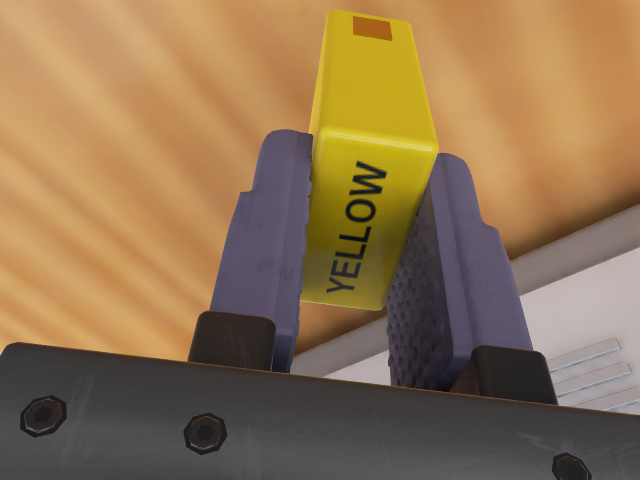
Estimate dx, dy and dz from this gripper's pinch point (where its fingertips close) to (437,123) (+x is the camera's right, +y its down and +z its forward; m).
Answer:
(0.039, -0.038, 0.085)

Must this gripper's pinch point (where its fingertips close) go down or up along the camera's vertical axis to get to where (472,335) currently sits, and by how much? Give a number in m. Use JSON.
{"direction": "down", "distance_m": 0.024}

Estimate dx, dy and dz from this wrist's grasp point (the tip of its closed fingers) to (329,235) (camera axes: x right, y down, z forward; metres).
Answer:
(-0.006, 0.008, -0.012)

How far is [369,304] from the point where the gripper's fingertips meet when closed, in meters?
0.025

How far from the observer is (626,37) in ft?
0.624

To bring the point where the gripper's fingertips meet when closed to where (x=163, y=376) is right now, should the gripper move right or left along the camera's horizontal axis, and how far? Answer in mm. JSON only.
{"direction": "left", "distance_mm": 27}

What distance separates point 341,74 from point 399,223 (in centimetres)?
3.5

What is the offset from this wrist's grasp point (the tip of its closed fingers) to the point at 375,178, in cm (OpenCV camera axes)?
(0.3, -0.4, -2.3)

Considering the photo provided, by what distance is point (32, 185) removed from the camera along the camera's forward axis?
0.244 m

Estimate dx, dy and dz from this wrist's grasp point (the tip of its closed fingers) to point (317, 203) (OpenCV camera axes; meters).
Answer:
(-0.008, 0.001, -0.018)

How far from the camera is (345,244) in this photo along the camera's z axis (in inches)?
4.73

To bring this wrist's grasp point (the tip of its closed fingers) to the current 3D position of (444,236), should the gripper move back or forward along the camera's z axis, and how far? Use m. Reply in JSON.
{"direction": "back", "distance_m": 0.031}

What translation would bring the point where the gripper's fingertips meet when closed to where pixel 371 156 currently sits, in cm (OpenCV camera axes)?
(0.2, -0.8, -2.6)

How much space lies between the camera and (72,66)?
20.5cm

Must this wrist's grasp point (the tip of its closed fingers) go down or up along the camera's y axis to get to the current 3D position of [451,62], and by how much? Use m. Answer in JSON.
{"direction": "up", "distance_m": 0.057}

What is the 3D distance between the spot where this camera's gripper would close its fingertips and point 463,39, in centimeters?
9.8

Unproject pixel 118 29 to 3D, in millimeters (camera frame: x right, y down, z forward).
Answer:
(-73, -76, 195)

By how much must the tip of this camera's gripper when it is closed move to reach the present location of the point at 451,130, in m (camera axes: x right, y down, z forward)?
(0.045, -0.035, 0.087)
